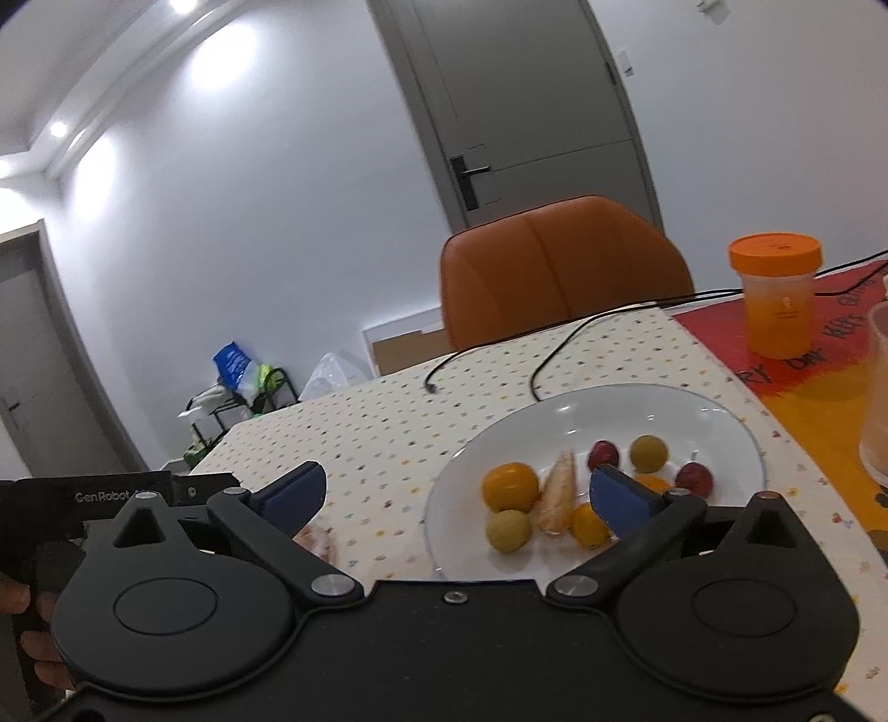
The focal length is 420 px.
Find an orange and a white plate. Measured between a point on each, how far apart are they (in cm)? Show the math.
Orange: at (510, 487), depth: about 25.1 cm
White plate: at (698, 430), depth: about 24.2 cm
Offset across the image: about 13.2 cm
Depth offset = 25.1 - 24.2 = 0.9 cm
Total distance = sqrt(offset across the image^2 + depth offset^2) = sqrt(13.2^2 + 0.9^2) = 13.2 cm
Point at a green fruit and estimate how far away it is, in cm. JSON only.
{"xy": [510, 530], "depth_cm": 23.0}
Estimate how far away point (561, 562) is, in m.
0.217
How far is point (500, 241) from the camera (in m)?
0.696
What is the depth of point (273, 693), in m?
0.034
